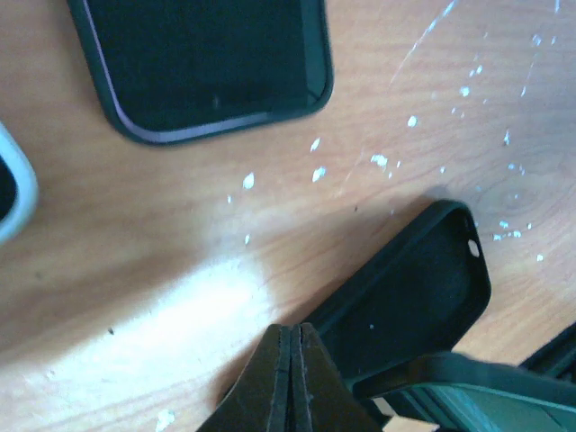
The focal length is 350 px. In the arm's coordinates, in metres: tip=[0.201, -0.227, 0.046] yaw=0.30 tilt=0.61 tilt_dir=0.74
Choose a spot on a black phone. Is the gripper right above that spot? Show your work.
Black phone: at (184, 69)
Spot straight below the gripper: (229, 294)
Error right in the picture ≈ -0.016 m
Error up in the picture ≈ 0.075 m
Picture right, in the arm's axes = (cos(yaw), sin(yaw)) = (cos(0.30), sin(0.30)) = (0.955, 0.296)
Picture up, in the arm's axes = (-sin(yaw), cos(yaw)) = (-0.296, 0.955)
Move = error right × picture right + error up × picture up = -0.016 × (0.955, 0.296) + 0.075 × (-0.296, 0.955) = (-0.037, 0.067) m
New position = tip + move = (0.201, -0.227) + (-0.037, 0.067) = (0.164, -0.160) m
Distance to move = √((-0.037)² + 0.067²) = 0.077 m
Lined up (within 0.02 m)? 0.077 ≥ 0.02, so no
